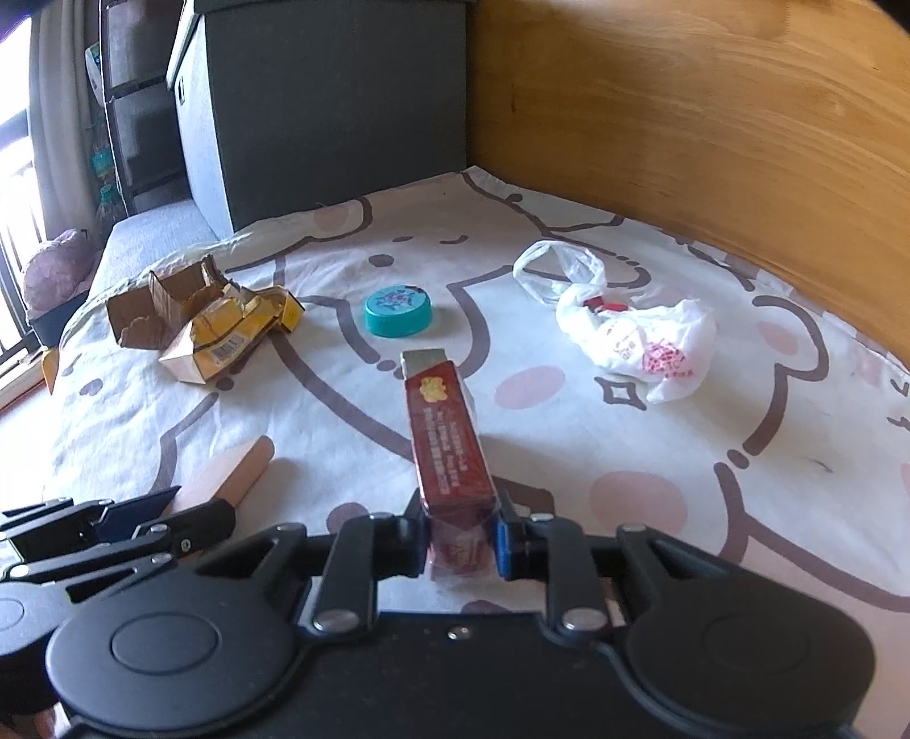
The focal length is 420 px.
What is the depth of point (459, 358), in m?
0.268
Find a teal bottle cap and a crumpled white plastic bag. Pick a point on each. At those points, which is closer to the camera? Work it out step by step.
Teal bottle cap: pixel (397, 312), depth ≈ 28.4 cm
Crumpled white plastic bag: pixel (632, 334), depth ≈ 19.5 cm
Depths: 19.5 < 28.4
Closer: crumpled white plastic bag
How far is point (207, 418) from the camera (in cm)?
22.3
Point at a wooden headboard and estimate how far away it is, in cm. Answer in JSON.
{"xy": [711, 125], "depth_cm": 30.2}
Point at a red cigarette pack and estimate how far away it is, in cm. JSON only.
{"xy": [449, 442], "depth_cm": 12.9}
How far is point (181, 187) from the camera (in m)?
0.844
